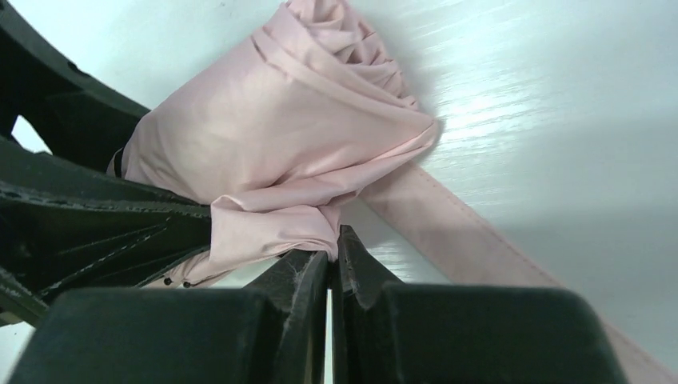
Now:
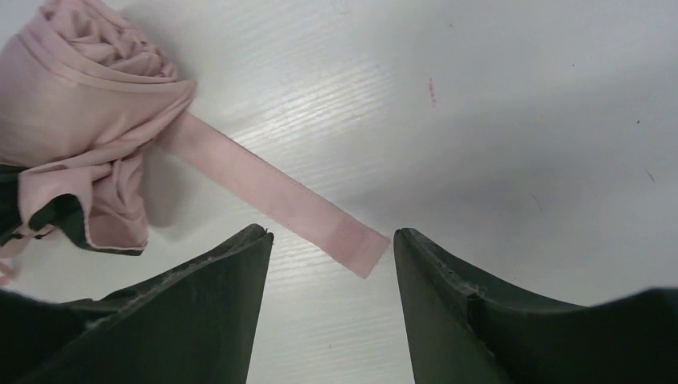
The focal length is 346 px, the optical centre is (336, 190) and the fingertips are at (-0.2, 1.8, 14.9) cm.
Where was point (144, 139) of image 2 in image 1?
[348, 188]
